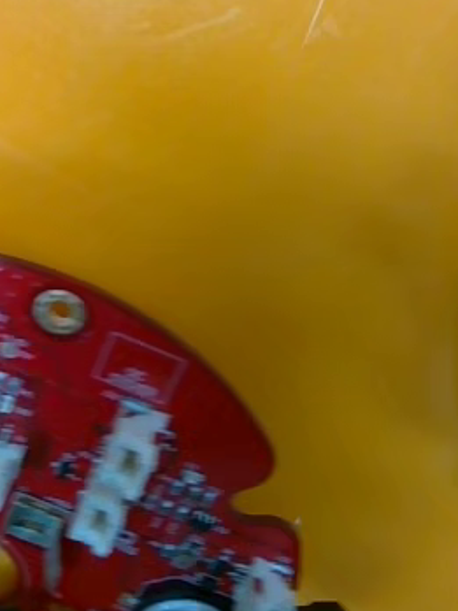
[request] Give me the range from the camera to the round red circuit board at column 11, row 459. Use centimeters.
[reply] 8.7 cm
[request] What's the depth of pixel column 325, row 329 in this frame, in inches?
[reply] 3.9 in
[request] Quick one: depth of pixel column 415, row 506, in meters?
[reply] 0.111 m
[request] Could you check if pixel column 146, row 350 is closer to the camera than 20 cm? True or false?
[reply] true
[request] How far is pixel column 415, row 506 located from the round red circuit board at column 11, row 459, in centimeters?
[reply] 6.2 cm
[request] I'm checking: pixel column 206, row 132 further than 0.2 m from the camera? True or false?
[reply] false
